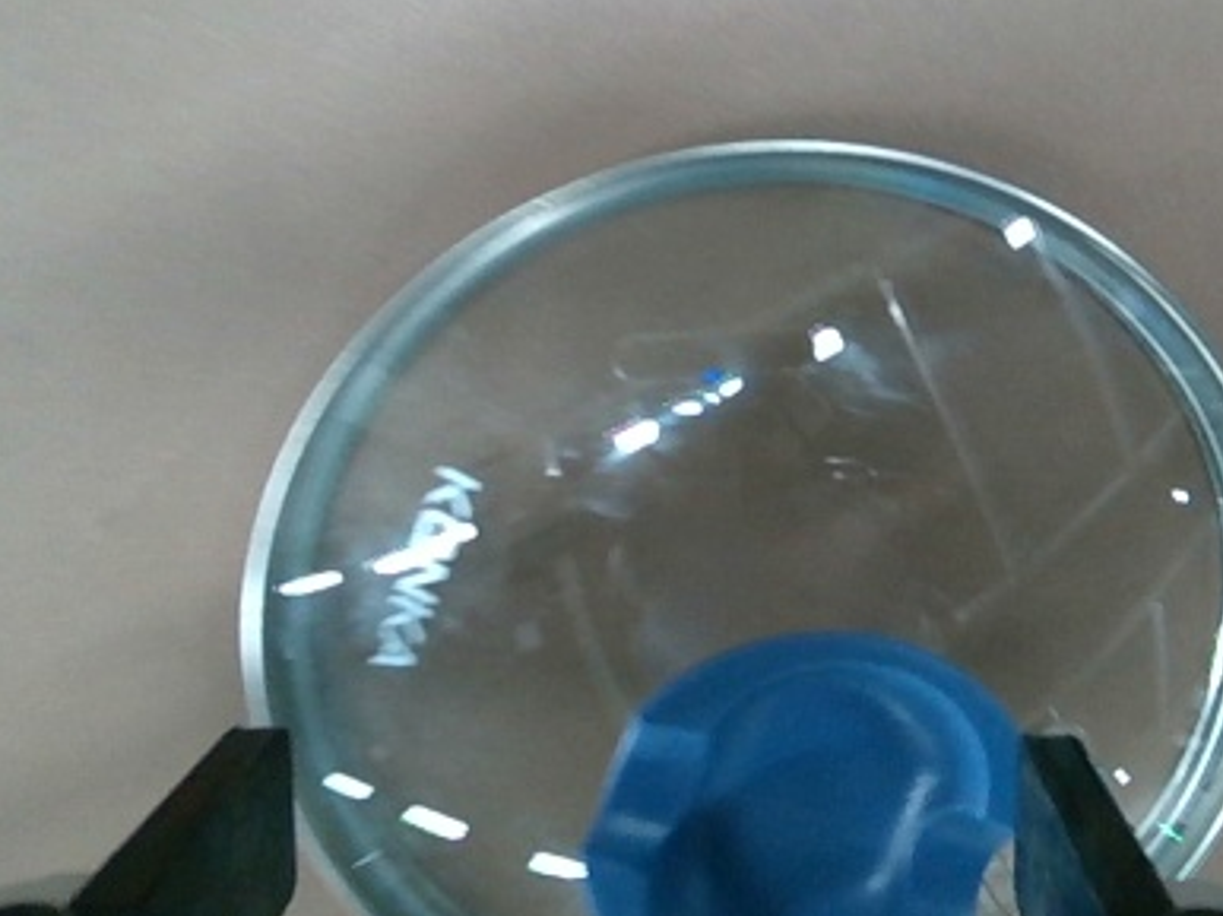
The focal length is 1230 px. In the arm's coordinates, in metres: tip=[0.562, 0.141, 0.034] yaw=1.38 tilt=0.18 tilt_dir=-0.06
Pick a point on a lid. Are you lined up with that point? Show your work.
Lid: at (746, 391)
Going straight down, the gripper lands at: (661, 757)
Error right in the image: about 0.014 m
Error up in the image: about 0.035 m
Image right, in the arm's axes = (cos(yaw), sin(yaw)) = (cos(1.38), sin(1.38)) = (0.190, 0.982)
Image up, in the arm's axes = (-sin(yaw), cos(yaw)) = (-0.982, 0.190)
Move = error right * image right + error up * image up = 0.014 * (0.190, 0.982) + 0.035 * (-0.982, 0.190) = (-0.032, 0.020) m
Goal = tip + move = (0.562, 0.141) + (-0.032, 0.020) = (0.530, 0.161) m
Distance to move = sqrt((-0.032)^2 + 0.020^2) = 0.038 m
Lined up (within 0.02 m)? 0.038 >= 0.02, so no
